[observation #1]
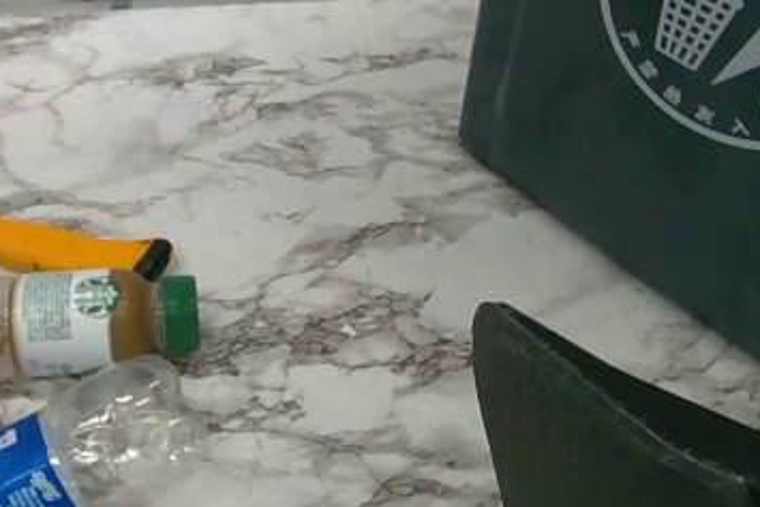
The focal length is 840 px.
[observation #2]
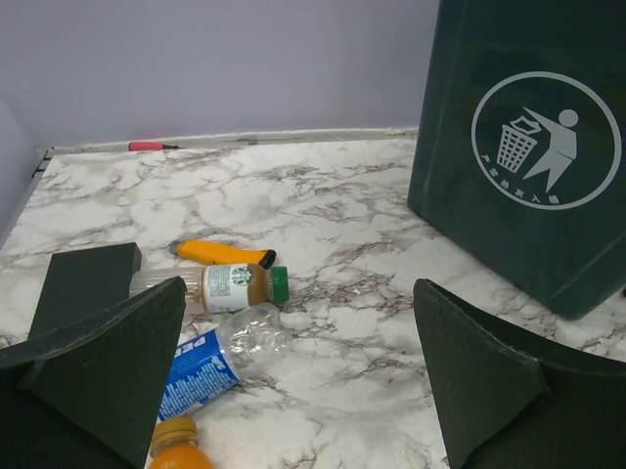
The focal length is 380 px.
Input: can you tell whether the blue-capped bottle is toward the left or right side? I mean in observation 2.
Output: left
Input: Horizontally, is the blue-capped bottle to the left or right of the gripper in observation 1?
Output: left
